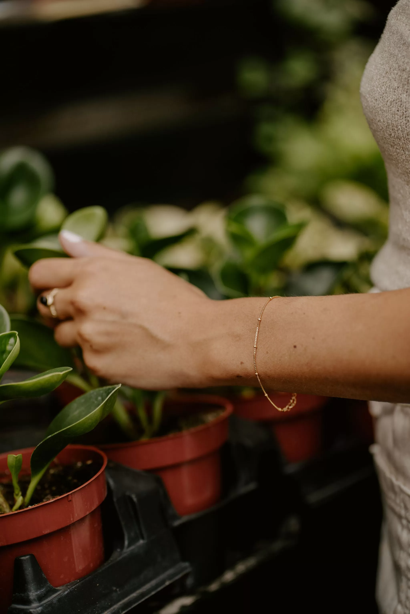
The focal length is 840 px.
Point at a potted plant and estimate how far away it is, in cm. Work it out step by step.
Pixel: (142, 408)
Endpoints: (71, 214), (194, 511)
Size in the image = sqrt((194 - 71)**2 + (511 - 214)**2) = 321 px
Real size ~ 22.6 cm
Depth = focal length * real size / size in the image = 840 * 22.6 / 321 = 59.1 cm
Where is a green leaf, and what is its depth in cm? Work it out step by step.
Pixel: (70, 428)
Endpoints: (24, 503), (118, 384)
Size in the image = sqrt((118 - 24)**2 + (503 - 384)**2) = 152 px
Real size ~ 8.8 cm
Depth = focal length * real size / size in the image = 840 * 8.8 / 152 = 48.6 cm
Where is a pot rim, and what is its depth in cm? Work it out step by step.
Pixel: (185, 432)
Endpoints: (102, 449), (231, 403)
Size in the image = sqrt((231 - 102)**2 + (449 - 403)**2) = 137 px
Real size ~ 9.7 cm
Depth = focal length * real size / size in the image = 840 * 9.7 / 137 = 59.5 cm
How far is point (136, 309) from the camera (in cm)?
54.0
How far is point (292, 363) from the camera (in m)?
0.49
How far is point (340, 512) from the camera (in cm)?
70.2
